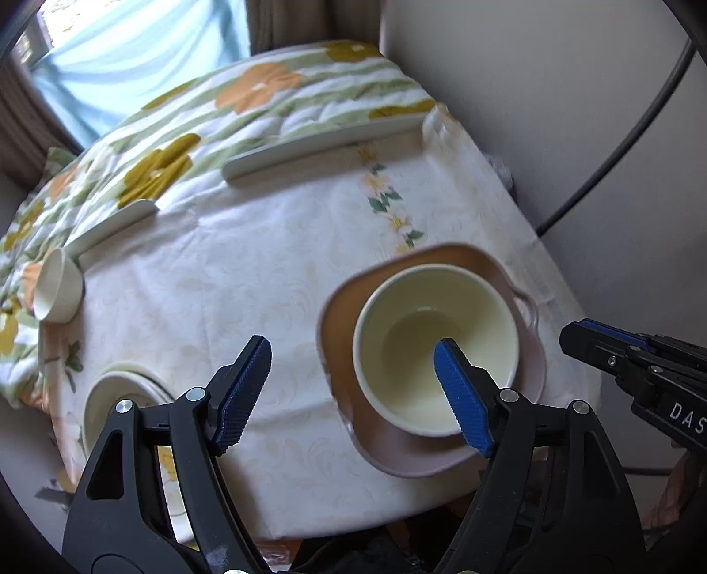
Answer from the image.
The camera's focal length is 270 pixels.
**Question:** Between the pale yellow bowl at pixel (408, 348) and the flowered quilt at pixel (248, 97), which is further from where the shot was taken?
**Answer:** The flowered quilt.

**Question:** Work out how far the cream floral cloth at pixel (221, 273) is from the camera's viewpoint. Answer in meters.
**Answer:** 0.253 meters.

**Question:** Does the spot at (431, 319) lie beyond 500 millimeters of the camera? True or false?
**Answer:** False.

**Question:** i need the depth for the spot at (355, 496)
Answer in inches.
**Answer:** 6.7 inches.

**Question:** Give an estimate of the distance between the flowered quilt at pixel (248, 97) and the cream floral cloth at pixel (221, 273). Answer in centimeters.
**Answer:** 70.1 centimeters.

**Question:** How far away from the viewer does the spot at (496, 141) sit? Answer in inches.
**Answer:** 25.0 inches.

